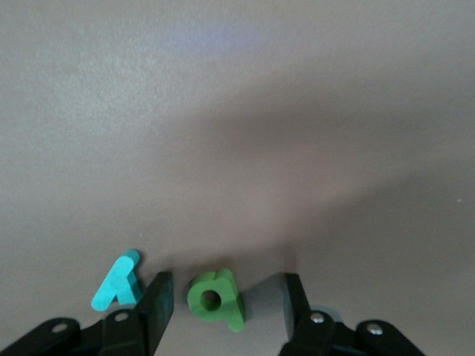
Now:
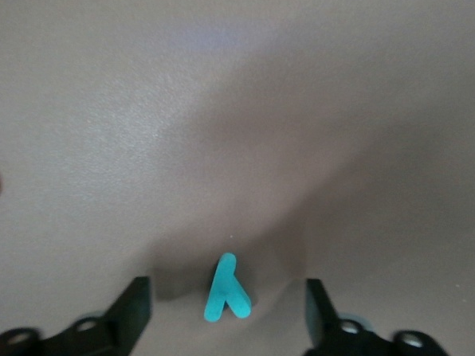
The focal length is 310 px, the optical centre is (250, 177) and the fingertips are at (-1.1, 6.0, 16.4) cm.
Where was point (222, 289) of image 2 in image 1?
[115, 283]
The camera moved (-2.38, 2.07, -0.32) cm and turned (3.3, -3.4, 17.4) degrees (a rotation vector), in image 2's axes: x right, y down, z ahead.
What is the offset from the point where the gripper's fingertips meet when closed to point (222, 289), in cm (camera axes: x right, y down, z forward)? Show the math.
Same point in image 1: (115, 283)
Lens distortion: small
Without the rotation = (115, 283) rotated by (-3.3, 3.4, -17.4) degrees = (173, 334)
Disparity in x = 173 - 222 = -49 px
Pixels from centre = 173 - 250 = -77 px
Depth = (focal length * move right - pixels from centre * move ahead) / disparity = (310 * (-2.38) - (-77) * (-0.32)) / (-49) = (-737.8 - 24.64) / (-49) = -762.44 / (-49) = 15.6 cm
Right of the camera = (x - centre x) * depth / focal length = (222 - 250) * 15.6 / 310 = -1.4 cm
Down from the camera = (y - centre y) * depth / focal length = (289 - 177) * 15.6 / 310 = 5.6 cm
From the fingertips = (right, down, depth) - fingertips = (-1.4, 5.6, 15.6) - (-1.1, 6.0, 16.4) = (-0.3, -0.4, -0.8) cm
Would the fingertips close on that exact spot? yes
